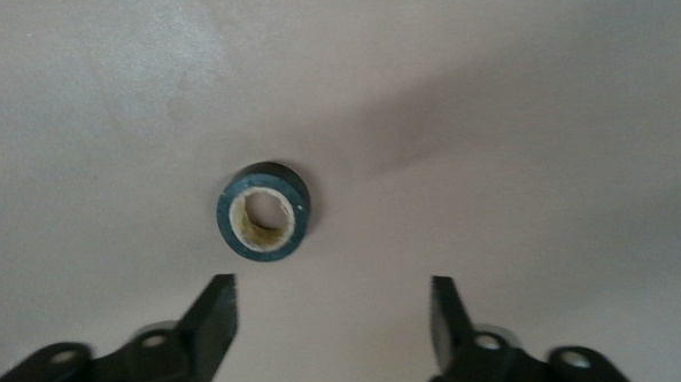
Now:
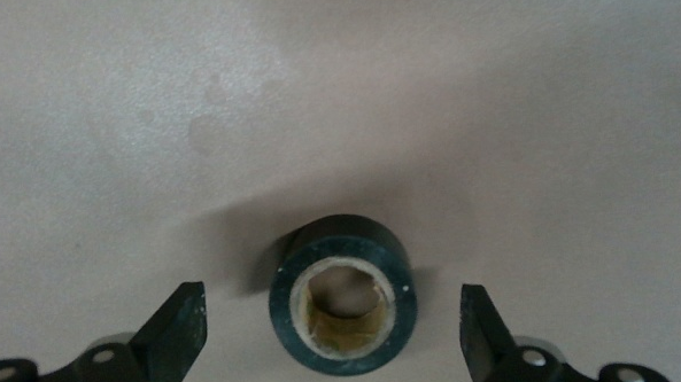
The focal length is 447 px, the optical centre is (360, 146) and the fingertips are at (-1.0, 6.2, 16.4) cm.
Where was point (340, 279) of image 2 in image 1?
[260, 199]
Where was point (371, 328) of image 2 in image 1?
[280, 232]
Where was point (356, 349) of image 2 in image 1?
[271, 245]
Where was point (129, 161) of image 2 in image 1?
[129, 124]
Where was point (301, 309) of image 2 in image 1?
[236, 218]
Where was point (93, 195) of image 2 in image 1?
[106, 145]
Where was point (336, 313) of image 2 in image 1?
[259, 221]
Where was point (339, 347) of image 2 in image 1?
[260, 243]
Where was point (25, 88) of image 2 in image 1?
[58, 73]
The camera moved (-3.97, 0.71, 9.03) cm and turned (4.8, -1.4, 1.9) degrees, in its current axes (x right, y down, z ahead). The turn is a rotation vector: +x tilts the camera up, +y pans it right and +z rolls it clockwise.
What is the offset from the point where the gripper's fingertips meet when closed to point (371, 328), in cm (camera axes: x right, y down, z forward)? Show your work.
Same point in image 1: (280, 232)
Lens distortion: small
Corrected for the turn = (280, 232) rotated by (-4.8, 1.4, -1.9) degrees = (293, 274)
Shift in x = 293 - 371 = -78 px
Pixels from centre = 293 - 360 = -67 px
Depth = (focal length * move right - pixels from centre * move ahead) / shift = (447 * (-3.97) - (-67) * 9.03) / (-78) = (-1774.59 - (-605.01)) / (-78) = -1169.58 / (-78) = 15.0 cm
Right of the camera = (x - centre x) * depth / focal length = (371 - 360) * 15.0 / 447 = 0.4 cm
Down from the camera = (y - centre y) * depth / focal length = (328 - 146) * 15.0 / 447 = 6.1 cm
Offset = (right, down, depth) - fingertips = (0.4, 6.1, 15.0) - (-1.0, 6.2, 16.4) = (1.4, -0.1, -1.4) cm
Between the fingers? yes
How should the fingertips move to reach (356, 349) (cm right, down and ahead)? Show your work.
Same point in image 1: (271, 245)
Lens distortion: small
Corrected for the turn = (271, 245) rotated by (-4.8, 1.4, -1.9) degrees = (284, 287)
Shift in x = 284 - 356 = -72 px
Pixels from centre = 284 - 360 = -76 px
Depth = (focal length * move right - pixels from centre * move ahead) / shift = (447 * (-3.97) - (-76) * 9.03) / (-72) = (-1774.59 - (-686.28)) / (-72) = -1088.31 / (-72) = 15.1 cm
Right of the camera = (x - centre x) * depth / focal length = (356 - 360) * 15.1 / 447 = -0.1 cm
Down from the camera = (y - centre y) * depth / focal length = (349 - 146) * 15.1 / 447 = 6.9 cm
Offset = (right, down, depth) - fingertips = (-0.1, 6.9, 15.1) - (-1.0, 6.2, 16.4) = (0.9, 0.7, -1.3) cm
Between the fingers? yes
